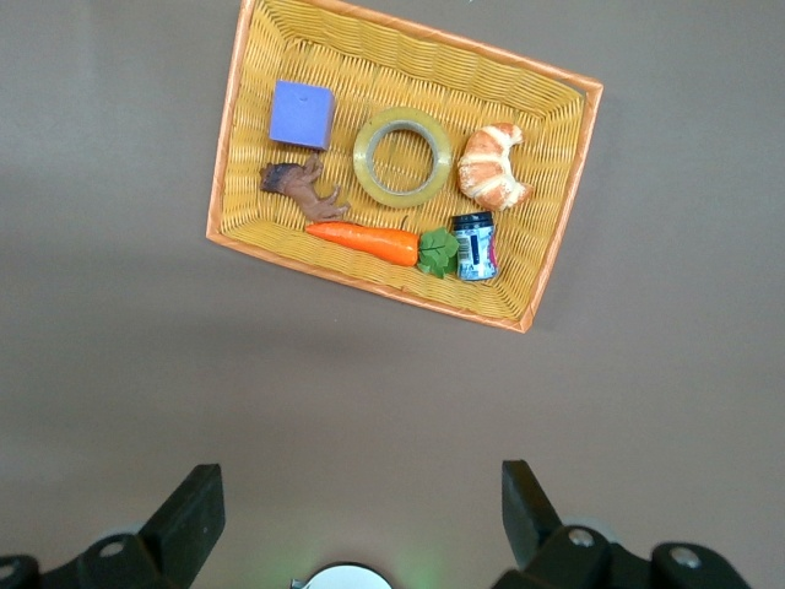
Operator: The tape — how wide is it in reality?
Robot: 11.2 centimetres.
Operator: How far does the camera sit from the yellow basket?
Robot: 55.1 centimetres.
